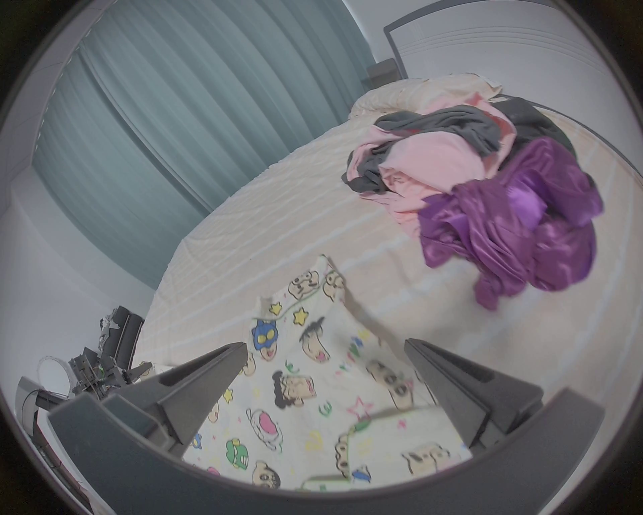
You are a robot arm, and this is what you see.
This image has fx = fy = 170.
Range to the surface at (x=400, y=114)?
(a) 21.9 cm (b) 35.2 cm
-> (a)
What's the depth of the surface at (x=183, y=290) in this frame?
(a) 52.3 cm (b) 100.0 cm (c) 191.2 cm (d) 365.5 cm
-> (a)
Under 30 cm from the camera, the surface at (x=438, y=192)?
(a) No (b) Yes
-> (b)
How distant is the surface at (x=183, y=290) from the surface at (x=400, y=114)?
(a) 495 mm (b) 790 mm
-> (b)
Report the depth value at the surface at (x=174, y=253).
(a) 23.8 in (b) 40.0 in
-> (b)
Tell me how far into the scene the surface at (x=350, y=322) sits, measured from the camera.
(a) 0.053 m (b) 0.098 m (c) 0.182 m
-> (c)
